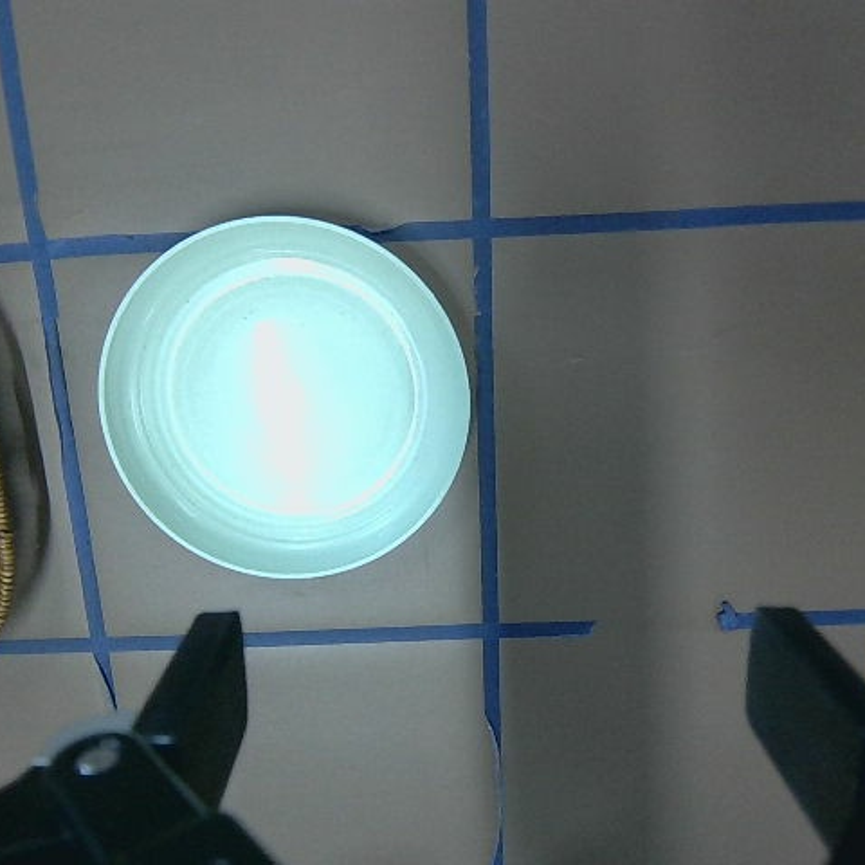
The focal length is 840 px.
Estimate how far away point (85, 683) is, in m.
0.52
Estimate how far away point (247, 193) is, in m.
0.44
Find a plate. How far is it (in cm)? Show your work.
Location: (285, 400)
Endpoints: (100, 397), (469, 397)
Size in the image = 469 - 100 = 369 px
Actual size ≈ 19.7 cm
Depth = focal length * actual size / size in the image = 840 * 19.7 / 369 = 44.8 cm
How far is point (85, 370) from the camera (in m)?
0.47
